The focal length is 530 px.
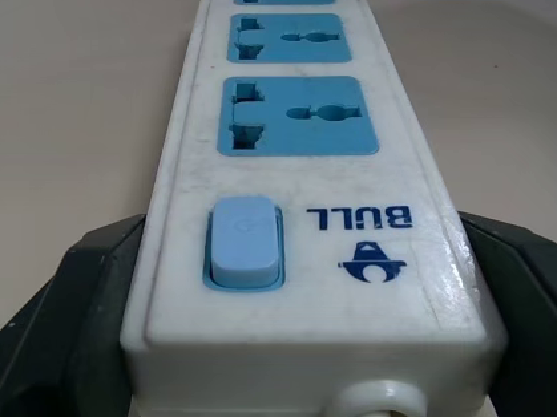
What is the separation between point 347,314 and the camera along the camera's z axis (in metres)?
0.076

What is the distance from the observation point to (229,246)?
80 millimetres

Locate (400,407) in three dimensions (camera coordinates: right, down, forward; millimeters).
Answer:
(18, 29, 79)

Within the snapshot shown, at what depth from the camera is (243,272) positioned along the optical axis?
77 mm

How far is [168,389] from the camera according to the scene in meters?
0.080

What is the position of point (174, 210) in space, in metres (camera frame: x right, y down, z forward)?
(-0.018, 0.000, 0.092)

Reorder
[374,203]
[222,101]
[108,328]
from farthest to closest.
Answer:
[222,101] → [374,203] → [108,328]

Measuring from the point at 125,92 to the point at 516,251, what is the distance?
0.489ft

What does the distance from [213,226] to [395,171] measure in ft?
0.125

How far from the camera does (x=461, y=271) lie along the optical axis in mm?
83

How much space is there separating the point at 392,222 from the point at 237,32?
0.088 m

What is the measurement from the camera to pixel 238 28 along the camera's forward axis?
0.510ft

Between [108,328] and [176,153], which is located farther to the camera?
[176,153]

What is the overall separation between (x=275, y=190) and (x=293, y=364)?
0.106 feet

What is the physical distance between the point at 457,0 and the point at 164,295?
23.3 centimetres

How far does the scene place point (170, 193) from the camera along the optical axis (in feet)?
0.316

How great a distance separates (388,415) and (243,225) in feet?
0.120

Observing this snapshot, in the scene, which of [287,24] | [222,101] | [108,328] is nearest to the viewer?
[108,328]

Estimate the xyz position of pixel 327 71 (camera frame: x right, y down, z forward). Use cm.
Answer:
(1.2, -3.5, 13.3)

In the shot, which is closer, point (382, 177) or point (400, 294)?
point (400, 294)

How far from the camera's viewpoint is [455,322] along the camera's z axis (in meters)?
0.076

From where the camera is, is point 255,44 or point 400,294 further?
point 255,44

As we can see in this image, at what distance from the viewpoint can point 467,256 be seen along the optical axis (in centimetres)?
8.6
